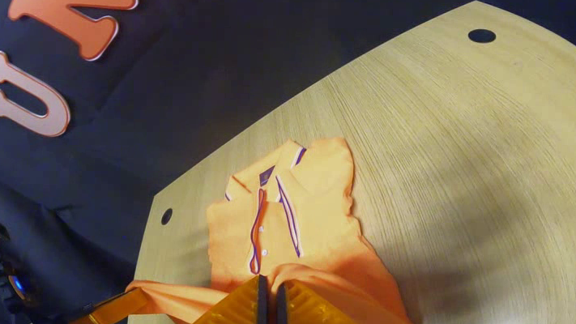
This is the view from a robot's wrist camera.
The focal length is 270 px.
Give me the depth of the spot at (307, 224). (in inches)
12.3 in
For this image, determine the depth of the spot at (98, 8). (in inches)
11.3 in
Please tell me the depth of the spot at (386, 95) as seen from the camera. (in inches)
15.3 in
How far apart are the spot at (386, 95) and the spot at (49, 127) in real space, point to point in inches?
31.2 in
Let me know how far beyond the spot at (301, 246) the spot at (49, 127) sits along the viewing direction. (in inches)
6.6 in
